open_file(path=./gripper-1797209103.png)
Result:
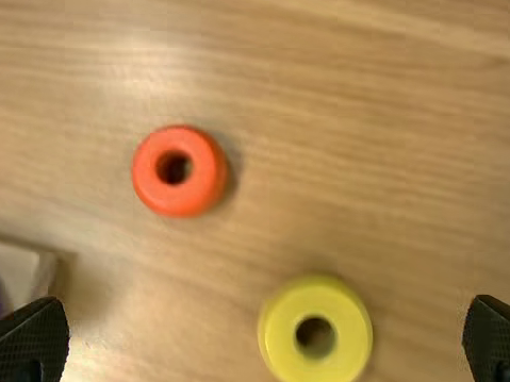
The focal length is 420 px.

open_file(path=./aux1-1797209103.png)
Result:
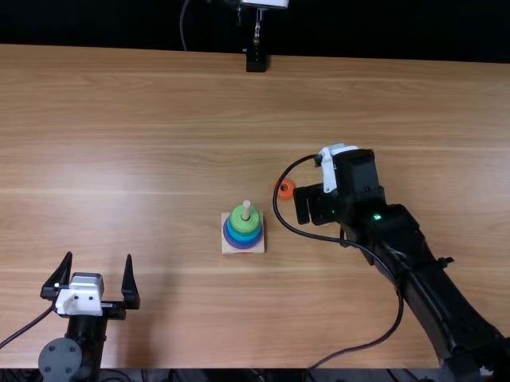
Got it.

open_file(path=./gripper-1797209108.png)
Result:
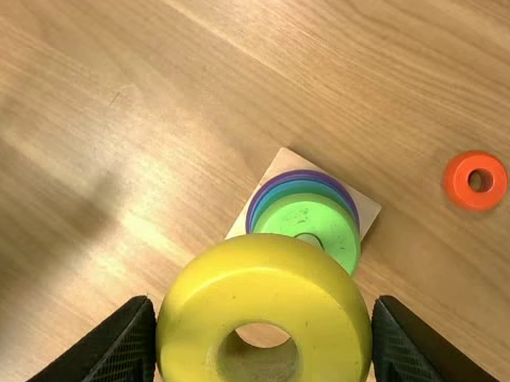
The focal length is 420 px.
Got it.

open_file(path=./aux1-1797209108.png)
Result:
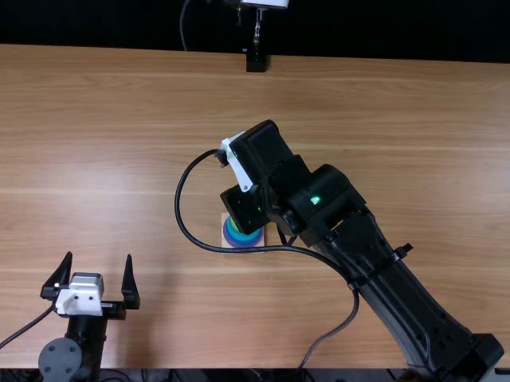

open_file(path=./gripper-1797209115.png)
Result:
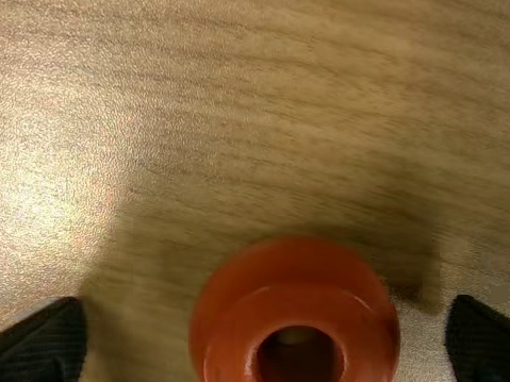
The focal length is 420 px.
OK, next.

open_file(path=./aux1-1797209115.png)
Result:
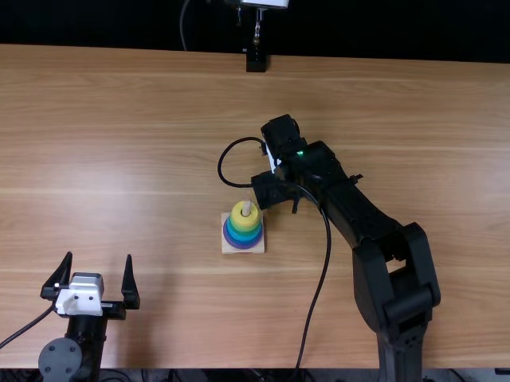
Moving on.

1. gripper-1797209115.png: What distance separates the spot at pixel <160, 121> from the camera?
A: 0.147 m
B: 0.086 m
B: 0.086 m
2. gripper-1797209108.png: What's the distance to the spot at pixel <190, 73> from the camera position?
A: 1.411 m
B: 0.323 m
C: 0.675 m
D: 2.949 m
B: 0.323 m
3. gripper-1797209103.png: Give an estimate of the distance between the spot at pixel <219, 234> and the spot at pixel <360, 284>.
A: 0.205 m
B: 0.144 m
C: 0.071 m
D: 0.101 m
C: 0.071 m
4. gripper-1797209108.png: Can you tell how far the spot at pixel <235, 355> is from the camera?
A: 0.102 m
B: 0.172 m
A: 0.102 m
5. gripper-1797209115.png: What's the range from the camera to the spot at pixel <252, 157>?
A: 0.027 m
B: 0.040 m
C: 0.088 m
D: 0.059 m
C: 0.088 m
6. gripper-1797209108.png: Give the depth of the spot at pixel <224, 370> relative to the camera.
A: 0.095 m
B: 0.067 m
A: 0.095 m
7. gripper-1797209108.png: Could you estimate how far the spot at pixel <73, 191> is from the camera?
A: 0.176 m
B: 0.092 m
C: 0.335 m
C: 0.335 m
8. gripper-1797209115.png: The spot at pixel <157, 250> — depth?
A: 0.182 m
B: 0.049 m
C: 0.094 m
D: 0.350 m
C: 0.094 m
